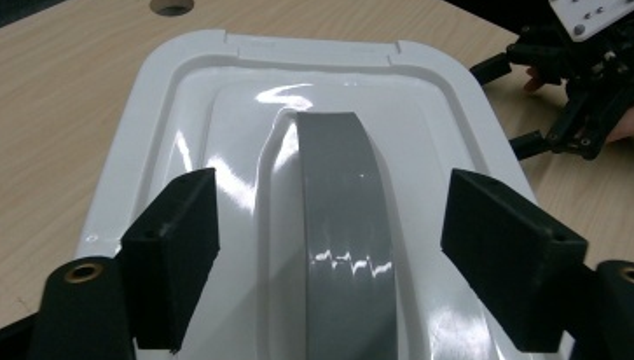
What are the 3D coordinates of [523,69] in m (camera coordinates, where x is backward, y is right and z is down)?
(-0.430, 0.230, -0.125)

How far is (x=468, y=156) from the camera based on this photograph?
0.188 meters

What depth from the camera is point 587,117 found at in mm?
306

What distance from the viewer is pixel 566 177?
346 millimetres

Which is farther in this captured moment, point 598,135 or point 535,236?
point 598,135

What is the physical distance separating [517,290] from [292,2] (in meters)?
0.447

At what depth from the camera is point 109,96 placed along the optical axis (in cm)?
33.1

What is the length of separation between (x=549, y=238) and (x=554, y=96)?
1.330ft

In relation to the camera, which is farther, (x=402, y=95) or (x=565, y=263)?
(x=402, y=95)

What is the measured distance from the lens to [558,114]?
393 millimetres

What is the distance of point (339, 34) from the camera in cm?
42.9

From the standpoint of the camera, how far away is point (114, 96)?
0.331m

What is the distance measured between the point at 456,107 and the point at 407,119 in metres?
0.026

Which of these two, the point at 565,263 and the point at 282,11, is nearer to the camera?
the point at 565,263

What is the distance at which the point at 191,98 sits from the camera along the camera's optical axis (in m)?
0.183

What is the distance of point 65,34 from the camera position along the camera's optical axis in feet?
1.213

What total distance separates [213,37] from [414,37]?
312mm

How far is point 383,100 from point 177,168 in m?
0.110

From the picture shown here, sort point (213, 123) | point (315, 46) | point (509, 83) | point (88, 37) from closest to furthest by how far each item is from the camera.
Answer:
point (213, 123) < point (315, 46) < point (88, 37) < point (509, 83)

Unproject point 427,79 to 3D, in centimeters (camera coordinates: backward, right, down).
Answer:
(-20.9, 6.0, -5.5)

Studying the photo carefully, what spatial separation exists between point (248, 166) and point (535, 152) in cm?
25.5

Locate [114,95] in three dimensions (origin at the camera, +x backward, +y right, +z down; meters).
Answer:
(-0.332, -0.185, -0.077)

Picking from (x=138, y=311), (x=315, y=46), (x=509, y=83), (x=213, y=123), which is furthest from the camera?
(x=509, y=83)
